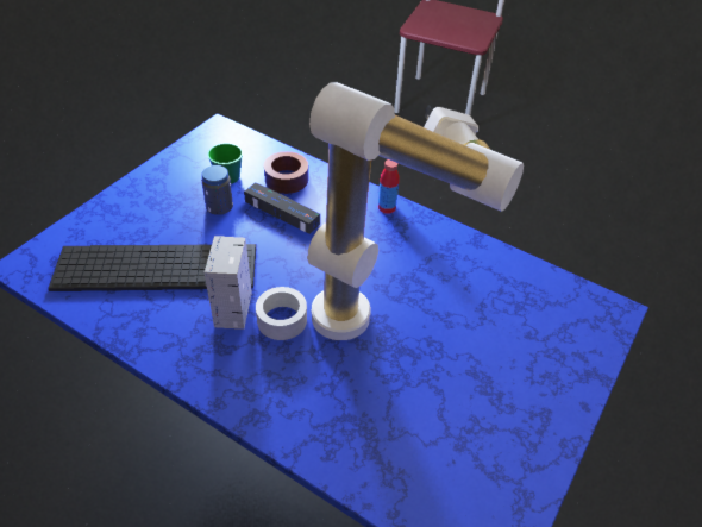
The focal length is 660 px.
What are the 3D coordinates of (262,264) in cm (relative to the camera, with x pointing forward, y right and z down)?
(152.7, -20.3, 0.2)

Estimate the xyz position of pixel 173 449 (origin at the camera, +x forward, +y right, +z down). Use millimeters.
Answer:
(2159, -572, 597)

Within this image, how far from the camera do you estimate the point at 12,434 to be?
2.177 meters

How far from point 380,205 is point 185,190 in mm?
496

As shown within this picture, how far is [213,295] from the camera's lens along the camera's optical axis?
132.3 centimetres

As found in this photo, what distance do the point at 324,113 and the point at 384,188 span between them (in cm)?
58.0

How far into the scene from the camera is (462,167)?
3.771 feet

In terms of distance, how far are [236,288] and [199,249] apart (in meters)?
0.270

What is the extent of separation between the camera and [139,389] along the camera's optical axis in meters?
2.308

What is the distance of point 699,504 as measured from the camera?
6.825 ft

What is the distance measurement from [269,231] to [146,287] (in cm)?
31.6

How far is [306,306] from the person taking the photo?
1.384 m

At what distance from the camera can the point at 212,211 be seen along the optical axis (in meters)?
1.622

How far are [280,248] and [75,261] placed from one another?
0.451m

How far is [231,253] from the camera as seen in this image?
1.310 metres

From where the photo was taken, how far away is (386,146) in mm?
1081

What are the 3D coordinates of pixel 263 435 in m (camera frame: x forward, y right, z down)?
(1.230, -0.161, 0.317)

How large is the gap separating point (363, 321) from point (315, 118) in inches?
19.08
